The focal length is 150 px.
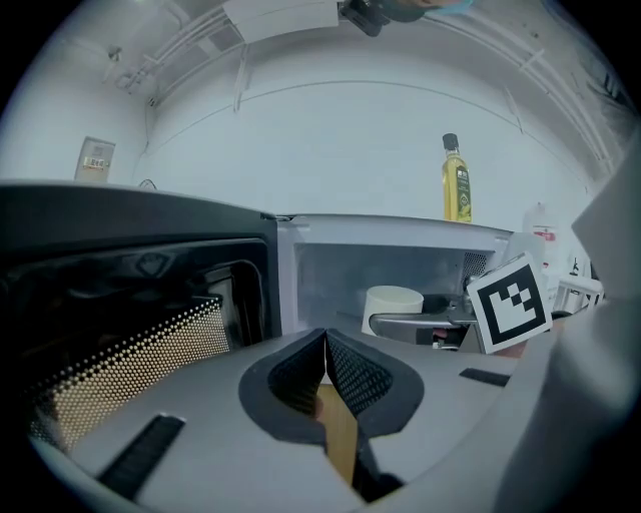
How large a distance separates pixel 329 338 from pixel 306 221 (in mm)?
109

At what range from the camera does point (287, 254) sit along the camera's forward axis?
0.159 metres

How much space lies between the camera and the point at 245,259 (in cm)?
10.4

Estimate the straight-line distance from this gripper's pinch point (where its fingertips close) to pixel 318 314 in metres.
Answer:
0.268

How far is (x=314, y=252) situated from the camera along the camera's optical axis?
1.312 feet

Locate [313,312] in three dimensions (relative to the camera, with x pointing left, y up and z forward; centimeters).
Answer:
(1.9, -14.2, 36.4)

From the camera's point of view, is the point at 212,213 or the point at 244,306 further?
the point at 244,306

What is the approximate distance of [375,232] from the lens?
0.150 m

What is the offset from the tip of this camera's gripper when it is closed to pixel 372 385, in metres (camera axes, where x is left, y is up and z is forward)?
(-0.017, -0.011, -0.050)

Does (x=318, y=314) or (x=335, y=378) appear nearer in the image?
(x=335, y=378)

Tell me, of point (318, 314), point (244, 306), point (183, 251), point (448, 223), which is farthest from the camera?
point (318, 314)

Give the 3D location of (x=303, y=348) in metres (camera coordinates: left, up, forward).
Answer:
(0.010, -0.053, 0.079)

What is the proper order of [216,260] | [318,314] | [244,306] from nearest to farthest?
1. [216,260]
2. [244,306]
3. [318,314]

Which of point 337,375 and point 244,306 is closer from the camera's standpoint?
point 337,375

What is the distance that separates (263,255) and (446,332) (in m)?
0.194

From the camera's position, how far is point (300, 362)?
0.246 ft

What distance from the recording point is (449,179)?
0.732ft

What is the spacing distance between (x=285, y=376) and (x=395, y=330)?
13.0 centimetres

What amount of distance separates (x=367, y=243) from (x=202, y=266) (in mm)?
141

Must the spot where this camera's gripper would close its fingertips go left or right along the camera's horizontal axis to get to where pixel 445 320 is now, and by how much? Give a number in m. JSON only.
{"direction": "right", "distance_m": 0.117}

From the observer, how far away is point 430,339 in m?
0.126

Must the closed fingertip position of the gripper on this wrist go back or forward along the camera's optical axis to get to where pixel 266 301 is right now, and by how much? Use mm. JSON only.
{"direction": "forward", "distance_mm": 23}

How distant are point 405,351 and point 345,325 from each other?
27.8 cm

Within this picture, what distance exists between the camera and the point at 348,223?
0.150 meters

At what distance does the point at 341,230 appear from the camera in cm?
15.2

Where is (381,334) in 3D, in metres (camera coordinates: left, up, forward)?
(-0.068, -0.091, 0.156)

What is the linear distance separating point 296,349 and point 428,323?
0.133 m
